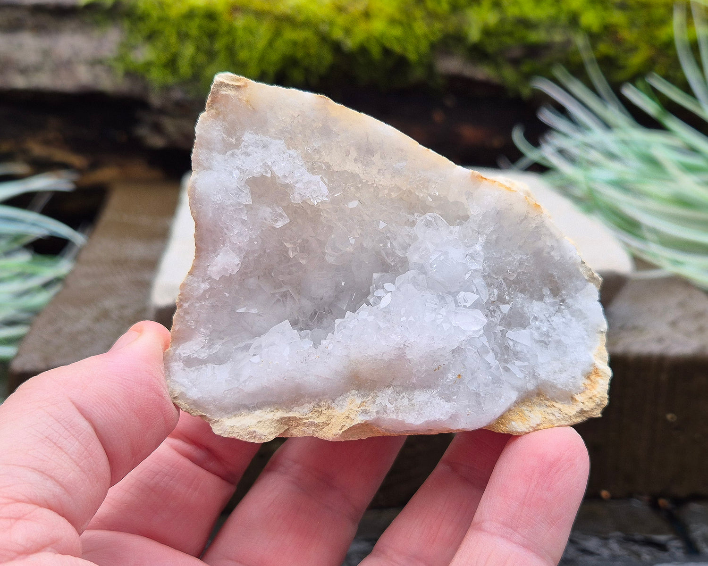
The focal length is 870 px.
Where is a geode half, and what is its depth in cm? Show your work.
Position in the image: (371, 286)
Edges: (194, 215), (608, 378)
Size in pixels = √((608 - 194)² + (378 - 215)²) = 445 px
Real size ≈ 7.8 cm
Distance = focal length · real size / size in pixels = 870 · 7.8 / 445 = 15.2 cm
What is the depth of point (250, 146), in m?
0.149
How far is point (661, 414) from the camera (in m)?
0.220
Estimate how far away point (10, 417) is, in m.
0.140
